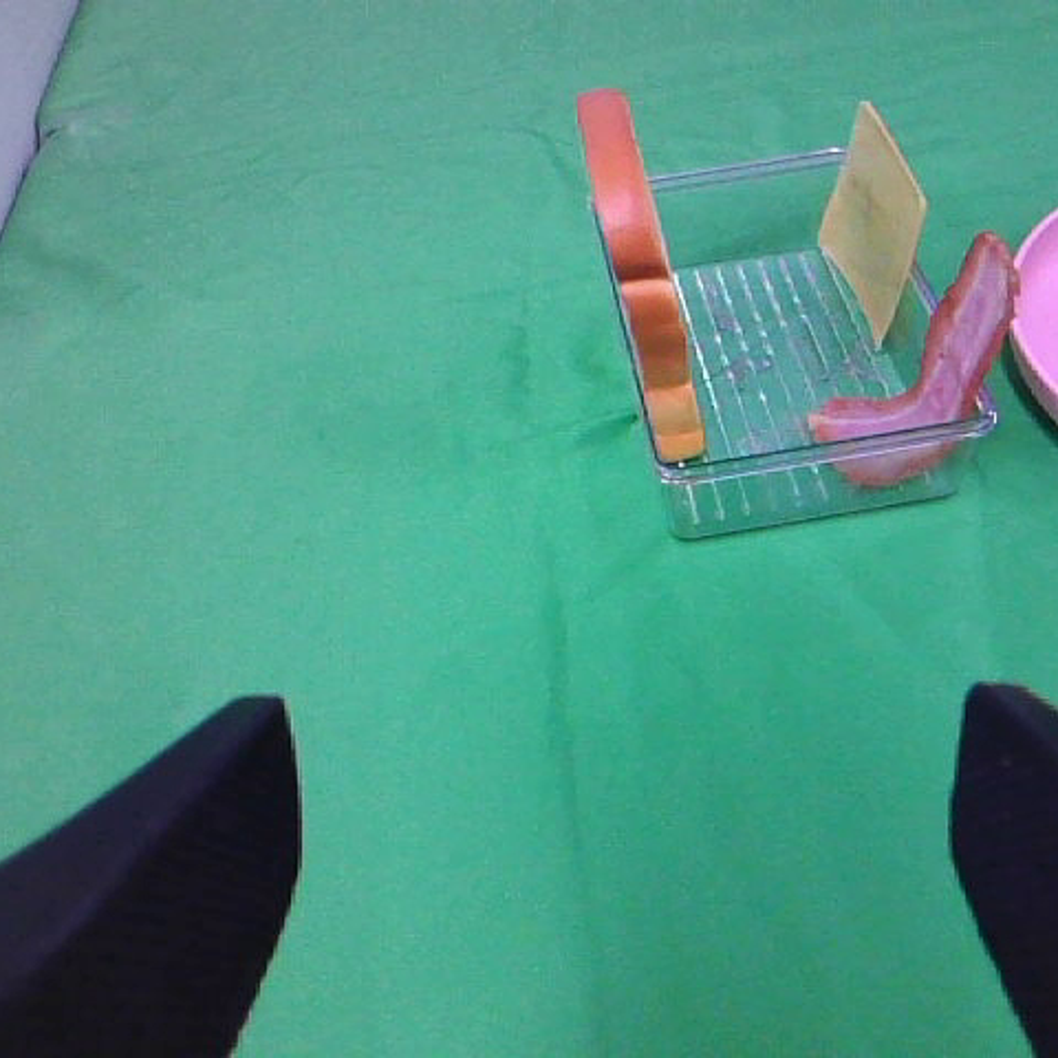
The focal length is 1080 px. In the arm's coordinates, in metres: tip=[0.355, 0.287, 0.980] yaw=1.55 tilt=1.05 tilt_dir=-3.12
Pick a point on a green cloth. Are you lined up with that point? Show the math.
Green cloth: pixel (285, 428)
Going straight down, the gripper lands: below the image
Gap right in the image ≈ -0.169 m
Gap up in the image ≈ 0.287 m
Image right, in the arm's axes = (cos(yaw), sin(yaw)) = (cos(1.55), sin(1.55)) = (0.021, 1.000)
Image up, in the arm's axes = (-sin(yaw), cos(yaw)) = (-1.000, 0.021)
Move = gap right × image right + gap up × image up = -0.169 × (0.021, 1.000) + 0.287 × (-1.000, 0.021) = (-0.291, -0.163) m
Target = tip + move = (0.355, 0.287) + (-0.291, -0.163) = (0.064, 0.124) m
Distance to move = √((-0.291)² + (-0.163)²) = 0.334 m
Lined up (within 0.02 m)? 0.334 ≥ 0.02, so no
